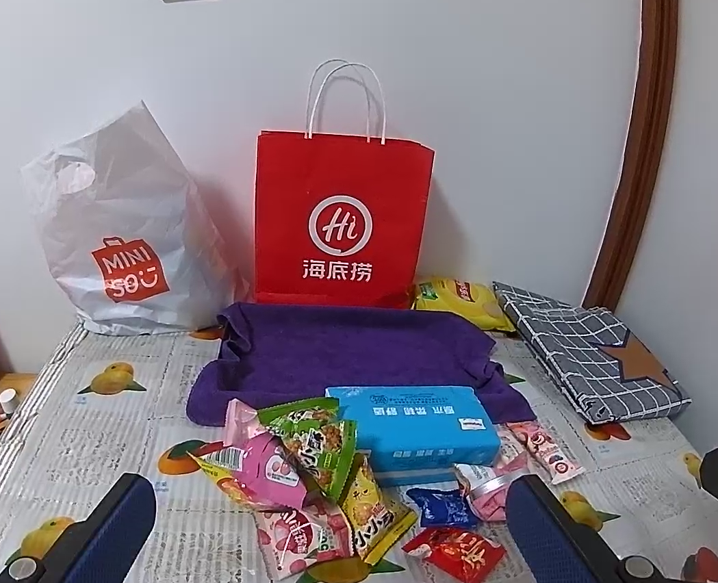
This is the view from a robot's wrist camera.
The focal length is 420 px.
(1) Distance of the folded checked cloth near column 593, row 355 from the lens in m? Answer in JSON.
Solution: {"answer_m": 0.611}
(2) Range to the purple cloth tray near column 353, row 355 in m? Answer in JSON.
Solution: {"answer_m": 0.552}
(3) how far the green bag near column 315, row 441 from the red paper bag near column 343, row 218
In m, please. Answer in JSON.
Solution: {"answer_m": 0.340}
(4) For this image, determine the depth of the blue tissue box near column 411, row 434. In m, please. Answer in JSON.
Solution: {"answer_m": 0.348}
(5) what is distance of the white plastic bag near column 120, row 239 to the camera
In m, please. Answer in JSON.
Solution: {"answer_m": 0.460}
